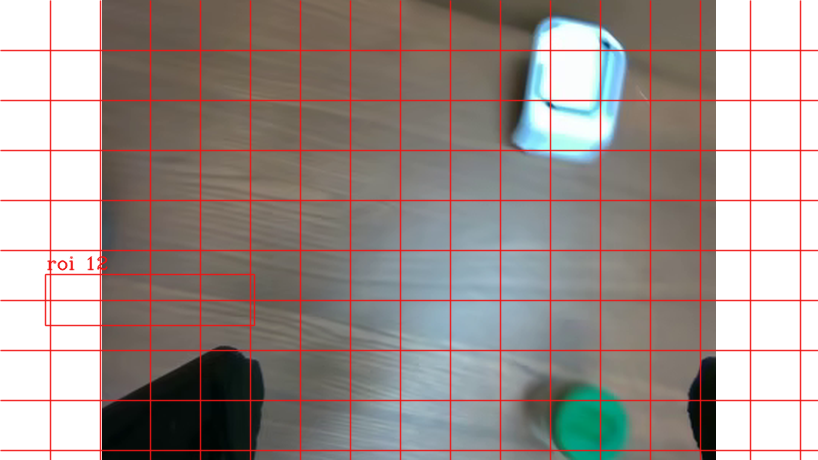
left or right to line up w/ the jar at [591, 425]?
right
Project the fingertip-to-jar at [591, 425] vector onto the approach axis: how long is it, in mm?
225
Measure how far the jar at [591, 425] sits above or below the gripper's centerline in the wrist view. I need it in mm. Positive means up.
-286
